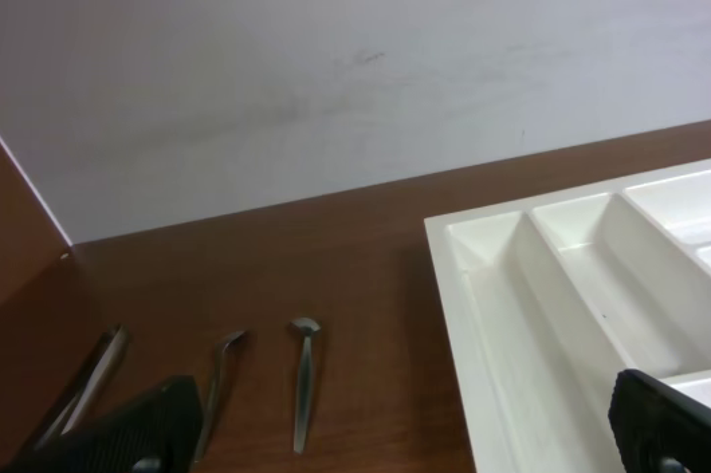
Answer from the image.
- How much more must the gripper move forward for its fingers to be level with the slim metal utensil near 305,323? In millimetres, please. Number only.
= 249
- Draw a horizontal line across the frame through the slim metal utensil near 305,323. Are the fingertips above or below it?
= below
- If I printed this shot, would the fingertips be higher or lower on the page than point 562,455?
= higher
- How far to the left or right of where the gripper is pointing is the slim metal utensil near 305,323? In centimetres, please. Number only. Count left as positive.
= 9.4
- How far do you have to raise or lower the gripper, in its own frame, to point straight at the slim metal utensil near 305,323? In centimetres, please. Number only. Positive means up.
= -16.6
